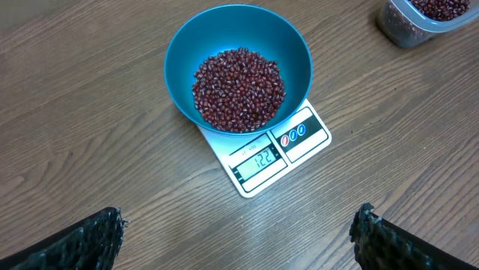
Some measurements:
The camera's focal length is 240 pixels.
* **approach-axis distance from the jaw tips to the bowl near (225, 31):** 28.4 centimeters
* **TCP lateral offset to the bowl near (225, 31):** left by 2.0 centimeters
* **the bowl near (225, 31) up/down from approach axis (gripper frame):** up by 5.5 centimeters
